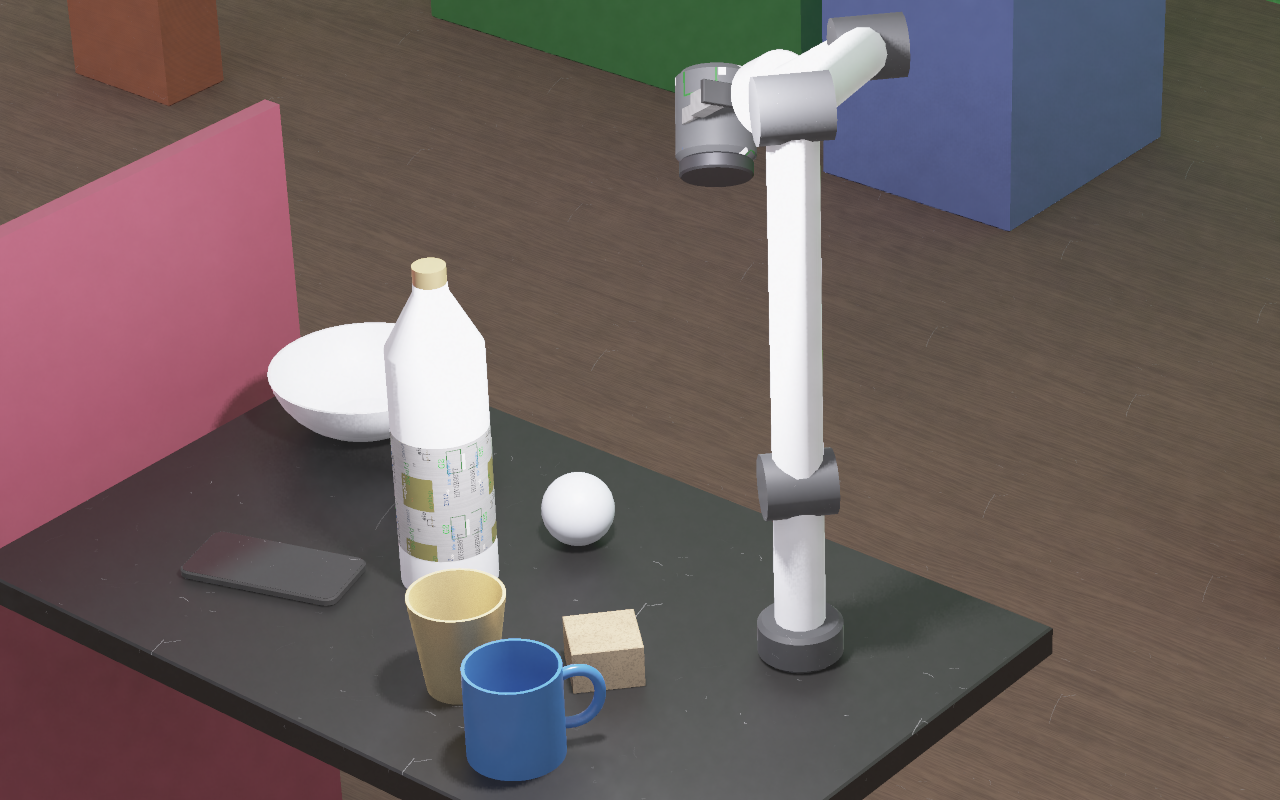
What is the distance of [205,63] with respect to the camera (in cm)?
572.8

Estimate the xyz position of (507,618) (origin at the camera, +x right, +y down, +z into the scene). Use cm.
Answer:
(-11.6, 19.2, 322.3)

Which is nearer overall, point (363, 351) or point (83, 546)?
point (83, 546)

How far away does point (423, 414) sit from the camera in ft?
10.371

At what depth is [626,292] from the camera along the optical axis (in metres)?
5.100

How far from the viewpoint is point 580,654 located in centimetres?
309.6

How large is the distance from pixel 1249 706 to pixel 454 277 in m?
1.474

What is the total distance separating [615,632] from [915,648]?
261mm

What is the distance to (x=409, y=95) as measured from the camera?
18.714ft

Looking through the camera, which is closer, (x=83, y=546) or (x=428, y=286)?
(x=428, y=286)

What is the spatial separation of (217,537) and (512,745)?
0.479m

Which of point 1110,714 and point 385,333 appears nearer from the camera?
point 385,333

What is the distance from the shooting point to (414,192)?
17.723 ft

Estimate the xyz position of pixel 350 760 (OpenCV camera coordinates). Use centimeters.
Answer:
(-24.2, 30.1, 306.2)

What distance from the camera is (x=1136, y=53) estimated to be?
5344mm

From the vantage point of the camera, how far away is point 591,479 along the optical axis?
3.302 metres

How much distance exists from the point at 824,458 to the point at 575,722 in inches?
11.88

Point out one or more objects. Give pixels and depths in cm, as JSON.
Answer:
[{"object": "bowl", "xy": [336, 381], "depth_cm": 358.1}, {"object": "mug", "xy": [520, 708], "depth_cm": 297.2}]
